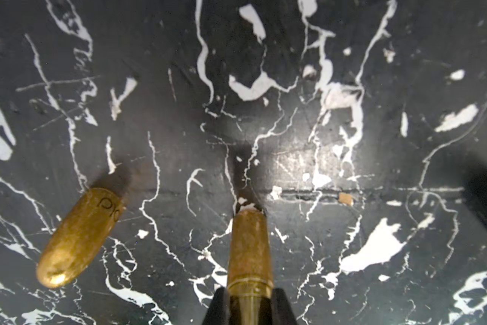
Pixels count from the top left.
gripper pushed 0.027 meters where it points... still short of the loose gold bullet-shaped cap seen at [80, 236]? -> No
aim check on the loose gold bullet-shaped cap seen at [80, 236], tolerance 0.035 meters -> No
